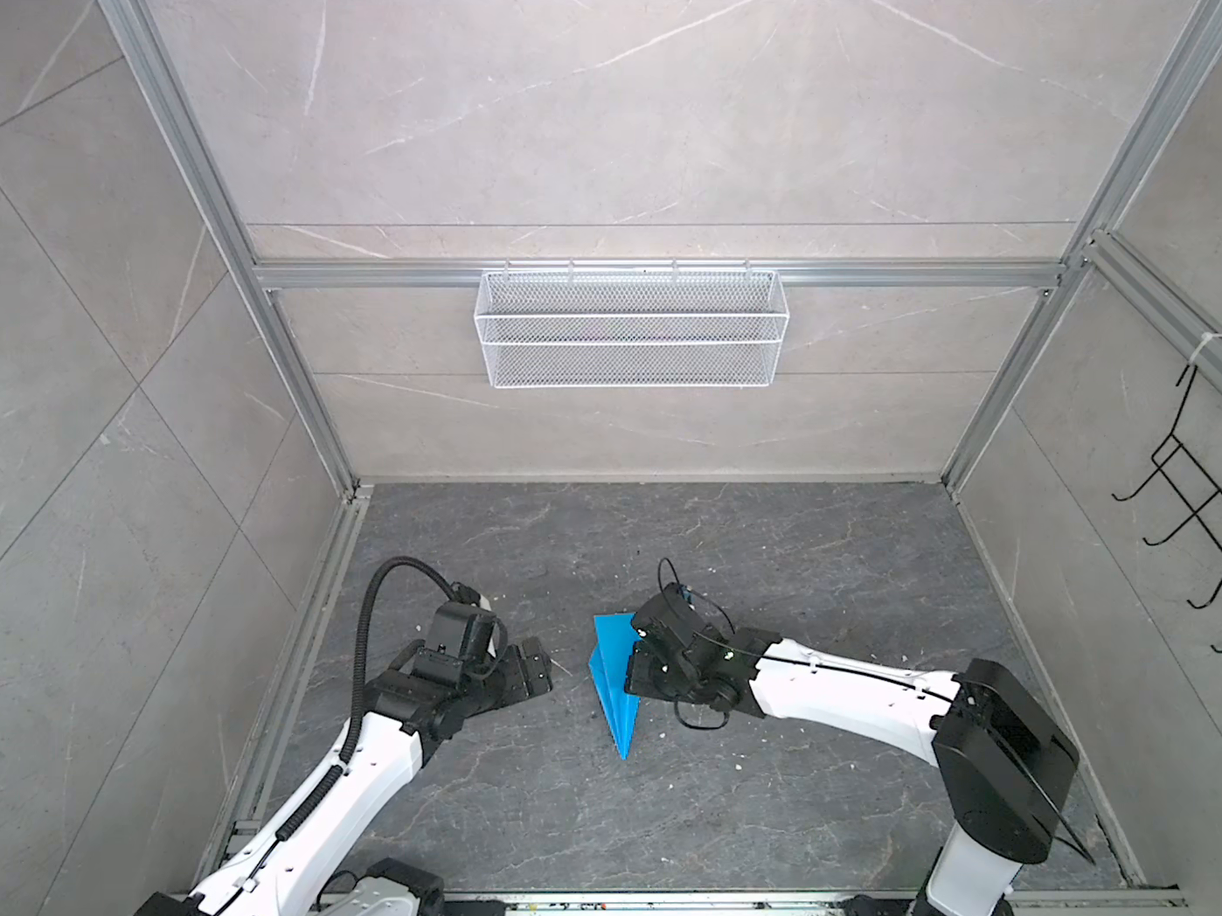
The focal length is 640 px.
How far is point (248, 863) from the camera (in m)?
0.432
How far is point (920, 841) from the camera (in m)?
0.824
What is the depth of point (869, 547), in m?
1.139
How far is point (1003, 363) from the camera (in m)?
1.080
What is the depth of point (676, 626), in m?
0.671
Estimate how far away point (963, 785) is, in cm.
46.9
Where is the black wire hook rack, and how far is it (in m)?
(1175, 505), 0.773 m
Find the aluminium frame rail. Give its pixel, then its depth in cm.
(237, 827), 85.3 cm
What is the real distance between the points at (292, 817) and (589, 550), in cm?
72.0
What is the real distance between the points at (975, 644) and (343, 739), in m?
0.930
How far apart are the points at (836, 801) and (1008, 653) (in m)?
0.393
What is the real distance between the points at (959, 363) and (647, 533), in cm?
60.8
